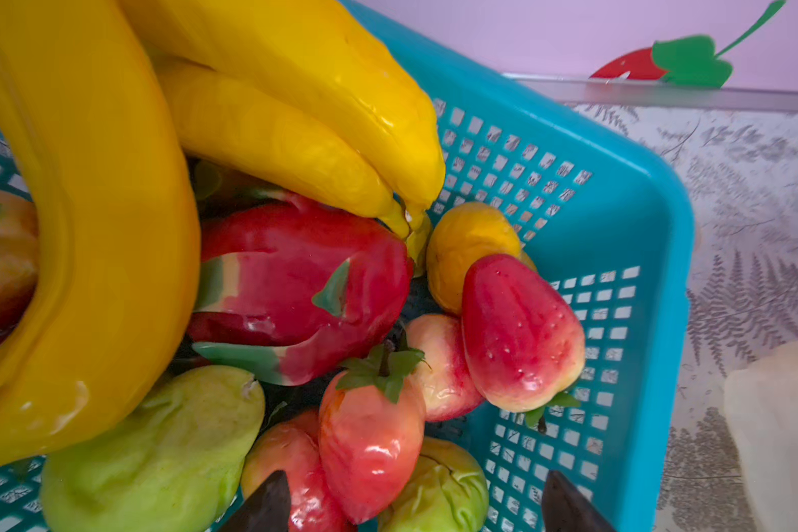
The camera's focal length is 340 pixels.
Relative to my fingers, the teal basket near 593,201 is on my right.
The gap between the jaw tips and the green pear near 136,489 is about 10.7 cm.
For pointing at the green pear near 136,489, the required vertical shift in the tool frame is down.
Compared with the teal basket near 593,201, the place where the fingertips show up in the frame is lower.
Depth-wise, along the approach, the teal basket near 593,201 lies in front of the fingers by 12.9 cm.
